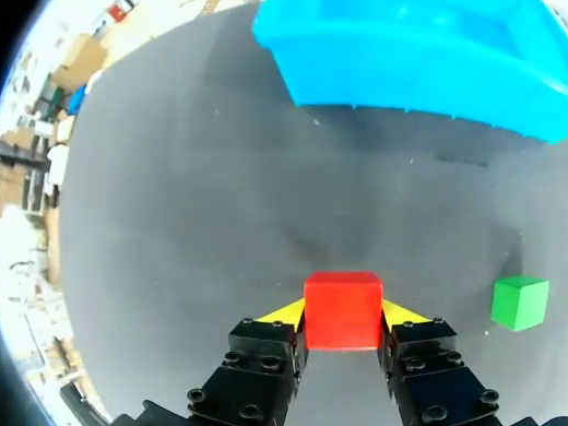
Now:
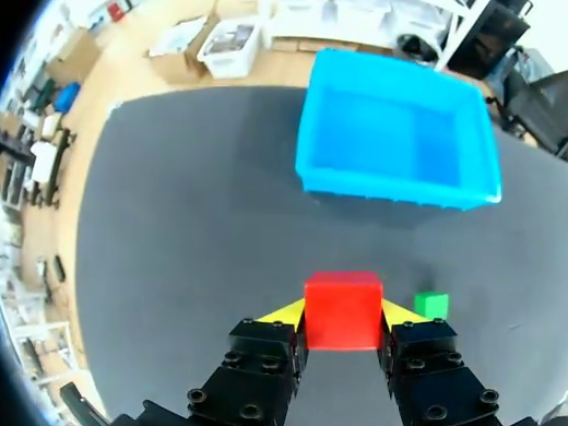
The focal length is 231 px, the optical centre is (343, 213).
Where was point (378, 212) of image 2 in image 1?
[428, 136]
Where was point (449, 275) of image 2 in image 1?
[541, 246]
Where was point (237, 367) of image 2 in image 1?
on the gripper
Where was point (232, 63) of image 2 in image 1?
hidden
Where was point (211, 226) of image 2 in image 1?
[164, 184]
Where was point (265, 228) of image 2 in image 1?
[234, 175]
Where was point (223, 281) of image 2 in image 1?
[178, 265]
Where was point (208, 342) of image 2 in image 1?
[173, 352]
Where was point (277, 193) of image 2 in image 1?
[254, 118]
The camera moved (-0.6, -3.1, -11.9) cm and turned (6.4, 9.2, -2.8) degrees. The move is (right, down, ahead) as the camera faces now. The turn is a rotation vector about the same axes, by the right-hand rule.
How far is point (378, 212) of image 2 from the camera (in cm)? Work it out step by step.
Match in image 1: (428, 136)
Lens distortion: too large to triangulate
Depth ≈ 27.0 cm
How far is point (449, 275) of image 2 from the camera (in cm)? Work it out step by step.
Match in image 1: (541, 246)
Lens distortion: too large to triangulate
Depth ≈ 27.0 cm
